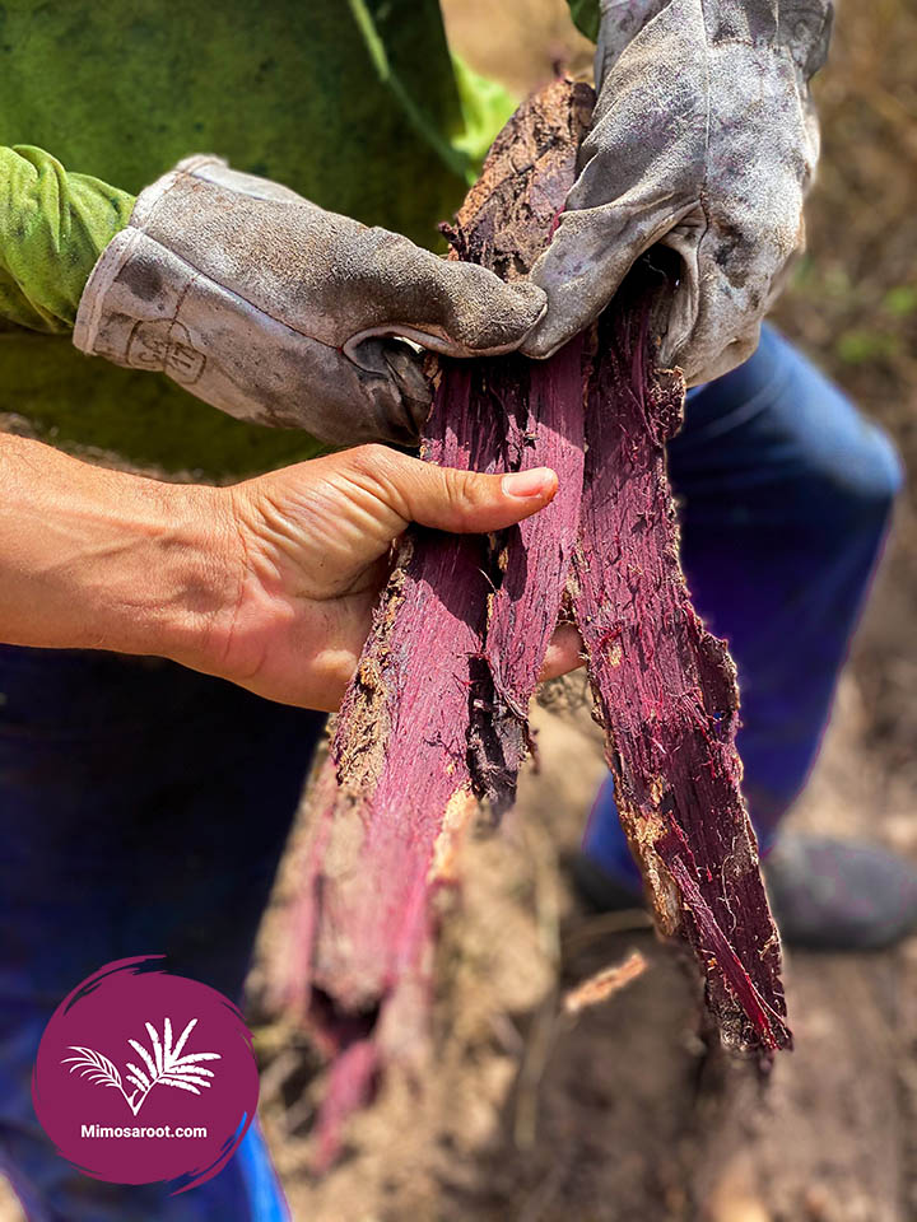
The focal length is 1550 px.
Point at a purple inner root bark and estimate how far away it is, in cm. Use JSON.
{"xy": [669, 689], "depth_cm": 74.3}
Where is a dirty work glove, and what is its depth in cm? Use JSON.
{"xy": [288, 306], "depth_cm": 74.8}
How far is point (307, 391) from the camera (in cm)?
77.1
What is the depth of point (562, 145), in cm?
81.0
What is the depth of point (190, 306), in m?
0.75
